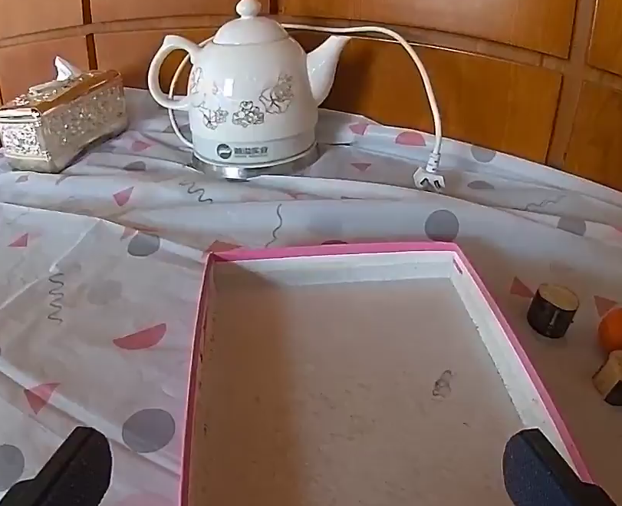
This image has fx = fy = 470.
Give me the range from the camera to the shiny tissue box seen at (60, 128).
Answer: About 21.6 inches from the camera.
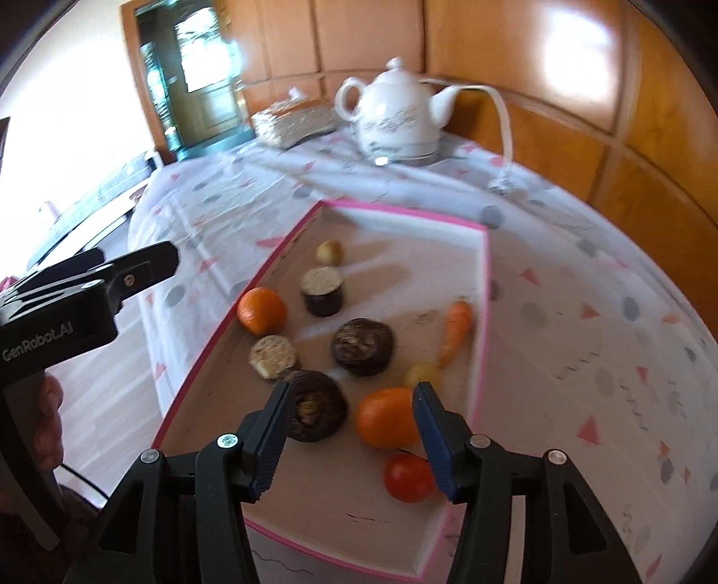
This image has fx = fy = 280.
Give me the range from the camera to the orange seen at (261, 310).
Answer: About 7.7 inches from the camera.
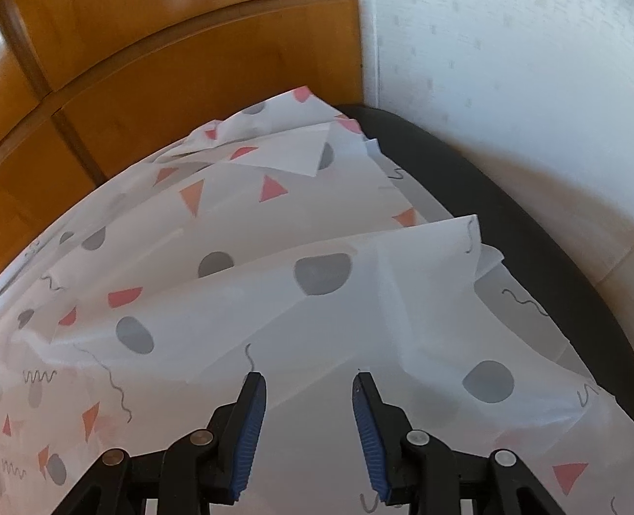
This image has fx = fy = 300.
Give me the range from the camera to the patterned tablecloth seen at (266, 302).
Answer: About 6.4 inches from the camera.
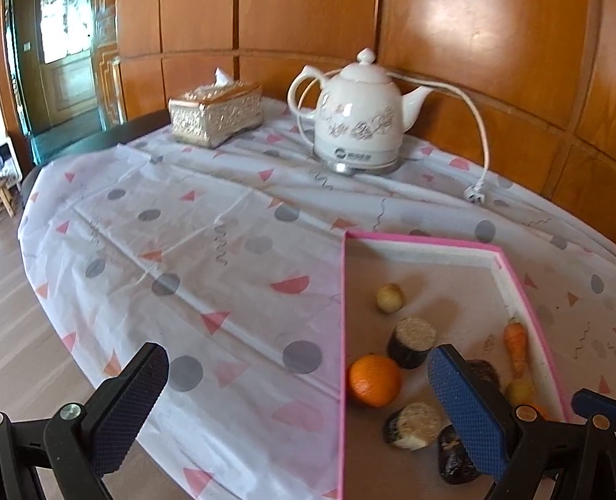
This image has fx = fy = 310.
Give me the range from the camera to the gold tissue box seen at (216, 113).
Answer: About 20.7 inches from the camera.
